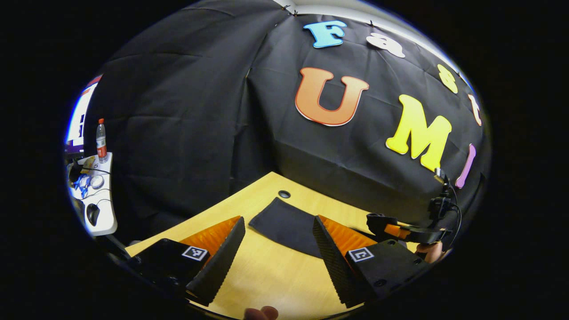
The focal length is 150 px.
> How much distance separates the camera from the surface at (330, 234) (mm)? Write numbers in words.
One hundred four millimetres.
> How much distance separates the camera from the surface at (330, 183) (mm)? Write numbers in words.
Six hundred fourteen millimetres.
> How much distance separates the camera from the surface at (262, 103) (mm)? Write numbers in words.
Six hundred two millimetres.
